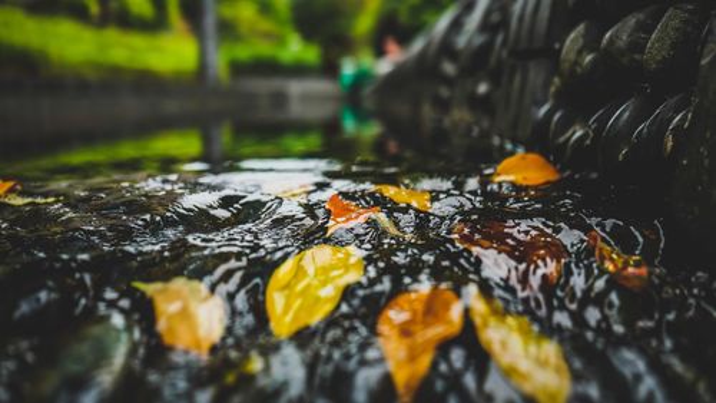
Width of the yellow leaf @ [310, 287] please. It measures about 40 millimetres.
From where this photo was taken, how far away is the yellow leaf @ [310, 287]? About 370 millimetres.
